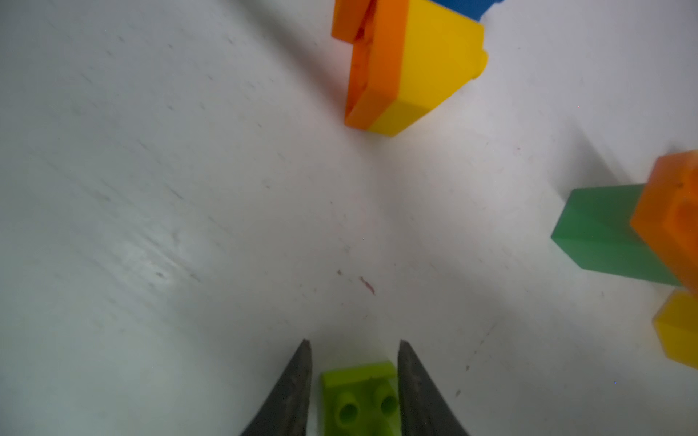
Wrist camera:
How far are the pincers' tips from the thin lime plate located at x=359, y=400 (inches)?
0.6 inches
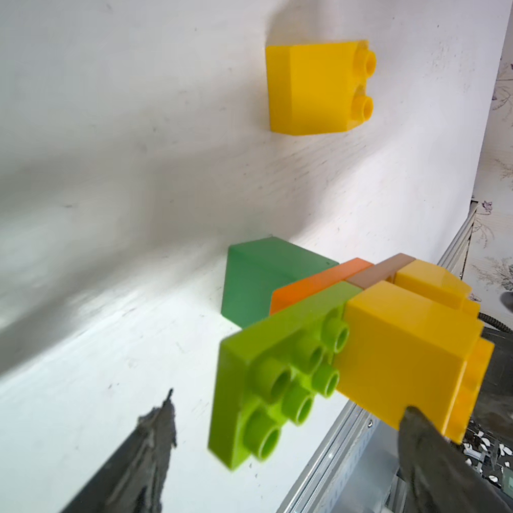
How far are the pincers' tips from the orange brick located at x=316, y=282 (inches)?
1.9 inches
